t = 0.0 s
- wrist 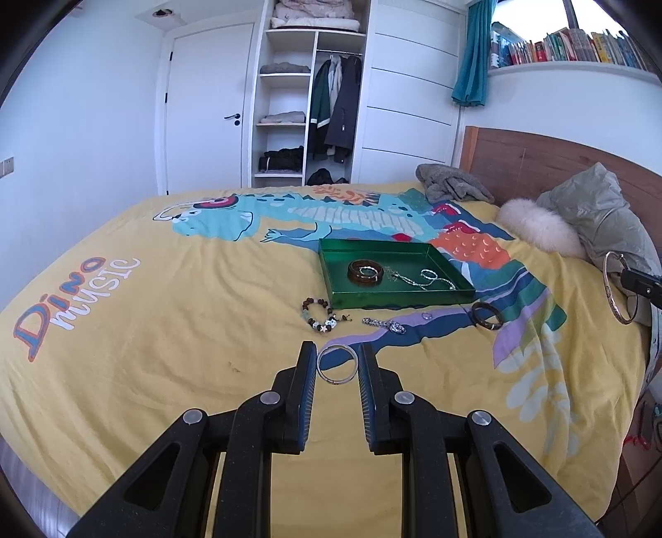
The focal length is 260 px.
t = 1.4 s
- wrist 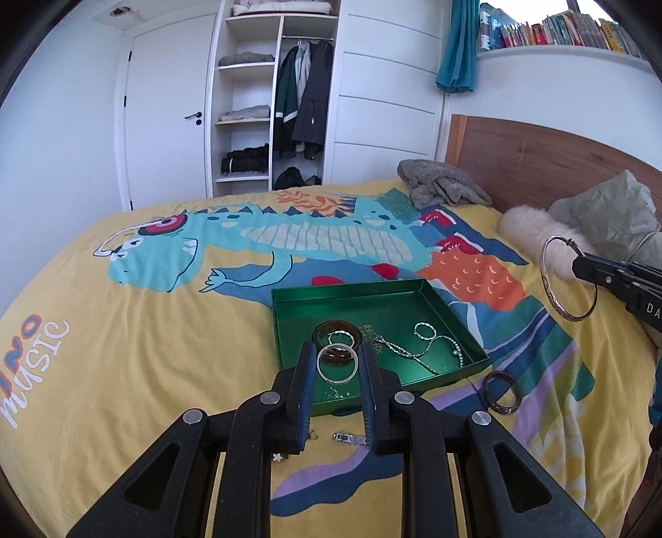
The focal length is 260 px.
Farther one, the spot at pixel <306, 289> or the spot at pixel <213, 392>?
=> the spot at pixel <306, 289>
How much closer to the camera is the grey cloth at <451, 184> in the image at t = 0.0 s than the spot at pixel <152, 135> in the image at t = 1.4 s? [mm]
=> 521 millimeters
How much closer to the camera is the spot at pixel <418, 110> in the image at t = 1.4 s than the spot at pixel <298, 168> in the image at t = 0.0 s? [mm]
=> 426 millimeters
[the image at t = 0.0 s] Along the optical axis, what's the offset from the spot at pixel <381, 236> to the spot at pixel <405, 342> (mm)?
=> approx. -325 millimeters
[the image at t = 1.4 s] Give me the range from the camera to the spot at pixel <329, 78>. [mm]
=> approx. 1149 millimeters
